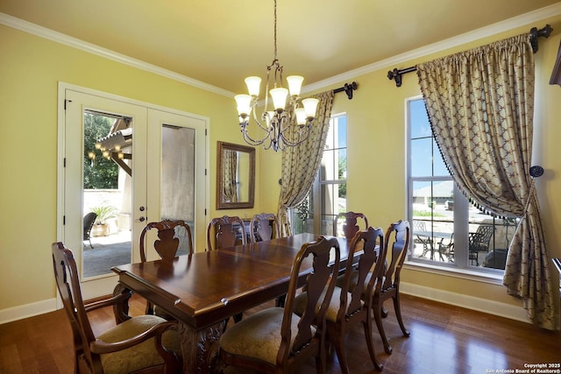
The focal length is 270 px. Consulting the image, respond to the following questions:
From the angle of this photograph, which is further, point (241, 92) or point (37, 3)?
point (241, 92)

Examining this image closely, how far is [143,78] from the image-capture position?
3.64 m

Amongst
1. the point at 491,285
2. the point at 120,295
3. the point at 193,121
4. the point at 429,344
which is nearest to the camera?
the point at 120,295

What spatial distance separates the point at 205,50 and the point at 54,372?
332 cm

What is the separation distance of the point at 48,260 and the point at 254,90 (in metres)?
2.83

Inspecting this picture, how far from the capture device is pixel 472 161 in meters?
2.84

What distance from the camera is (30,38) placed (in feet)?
9.21

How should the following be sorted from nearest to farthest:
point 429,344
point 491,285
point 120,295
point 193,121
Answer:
point 120,295 → point 429,344 → point 491,285 → point 193,121

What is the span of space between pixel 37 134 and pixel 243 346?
306 cm

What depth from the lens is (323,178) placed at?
433cm

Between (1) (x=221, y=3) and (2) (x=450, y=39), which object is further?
(2) (x=450, y=39)

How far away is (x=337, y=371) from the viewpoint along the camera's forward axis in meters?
1.93

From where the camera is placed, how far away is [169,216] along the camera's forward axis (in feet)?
12.8

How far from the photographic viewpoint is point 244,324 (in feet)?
5.43

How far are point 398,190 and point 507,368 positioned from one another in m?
1.95

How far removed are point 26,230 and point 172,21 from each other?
2590 millimetres

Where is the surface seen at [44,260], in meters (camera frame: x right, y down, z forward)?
(-2.51, 0.78, 2.91)

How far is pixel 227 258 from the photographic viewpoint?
7.06 ft

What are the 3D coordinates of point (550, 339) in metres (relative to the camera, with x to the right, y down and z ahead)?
(2.28, 1.29, 2.31)

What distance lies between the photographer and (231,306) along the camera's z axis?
1.37m

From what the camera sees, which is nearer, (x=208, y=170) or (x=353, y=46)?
(x=353, y=46)

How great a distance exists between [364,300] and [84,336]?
1727mm

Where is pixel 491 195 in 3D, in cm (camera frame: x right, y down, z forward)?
(211, 9, 274)
